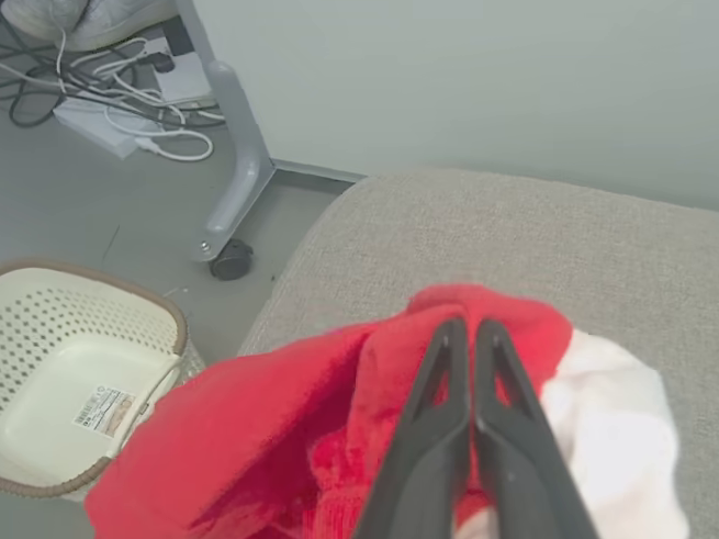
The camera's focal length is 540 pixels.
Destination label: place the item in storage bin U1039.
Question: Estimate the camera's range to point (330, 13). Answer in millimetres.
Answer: 614 millimetres.

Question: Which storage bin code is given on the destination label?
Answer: The storage bin code given is U1039.

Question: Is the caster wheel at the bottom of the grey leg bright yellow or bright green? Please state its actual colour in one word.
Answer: Black

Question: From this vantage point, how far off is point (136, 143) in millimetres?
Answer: The depth is 1066 millimetres.

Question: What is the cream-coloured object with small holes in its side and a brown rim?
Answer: It is a basket.

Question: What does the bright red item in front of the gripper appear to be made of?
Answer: Soft fabric

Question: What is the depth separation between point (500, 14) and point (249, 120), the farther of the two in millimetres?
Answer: 265 millimetres behind.

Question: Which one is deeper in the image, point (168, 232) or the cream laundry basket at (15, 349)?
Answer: Point (168, 232) is deeper.

